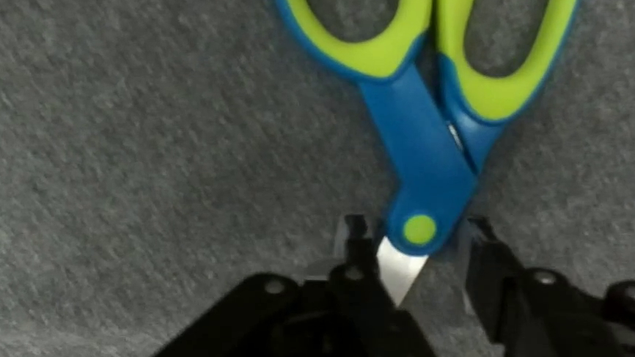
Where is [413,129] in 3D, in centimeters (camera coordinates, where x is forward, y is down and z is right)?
(15.5, -1.4, 2.8)

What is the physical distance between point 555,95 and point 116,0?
5.16 inches

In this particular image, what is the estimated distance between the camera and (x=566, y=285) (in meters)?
0.12

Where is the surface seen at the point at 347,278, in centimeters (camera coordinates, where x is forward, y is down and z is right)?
(12.4, 2.3, 0.7)

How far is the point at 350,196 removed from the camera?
17.3 cm

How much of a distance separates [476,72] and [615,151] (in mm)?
57

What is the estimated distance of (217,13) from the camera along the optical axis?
154mm

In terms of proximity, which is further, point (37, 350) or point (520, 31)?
point (37, 350)

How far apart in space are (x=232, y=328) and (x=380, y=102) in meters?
0.08

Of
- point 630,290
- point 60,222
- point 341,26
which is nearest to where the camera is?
point 630,290

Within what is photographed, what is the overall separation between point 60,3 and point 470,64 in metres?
0.12

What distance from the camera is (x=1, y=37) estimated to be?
15.6cm

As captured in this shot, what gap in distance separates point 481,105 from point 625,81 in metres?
0.05

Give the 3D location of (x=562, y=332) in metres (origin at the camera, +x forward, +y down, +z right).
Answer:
(0.097, 0.028, 0.045)

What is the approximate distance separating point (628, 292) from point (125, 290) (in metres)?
0.15

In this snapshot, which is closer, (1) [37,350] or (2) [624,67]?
(2) [624,67]

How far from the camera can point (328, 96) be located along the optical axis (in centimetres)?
16.2

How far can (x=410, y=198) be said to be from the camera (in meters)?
0.16

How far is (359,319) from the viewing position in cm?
10.0

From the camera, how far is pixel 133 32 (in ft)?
0.51

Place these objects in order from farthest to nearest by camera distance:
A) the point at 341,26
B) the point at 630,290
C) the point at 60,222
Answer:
1. the point at 60,222
2. the point at 341,26
3. the point at 630,290

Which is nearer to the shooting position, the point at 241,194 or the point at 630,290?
the point at 630,290

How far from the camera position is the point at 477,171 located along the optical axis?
0.16 metres
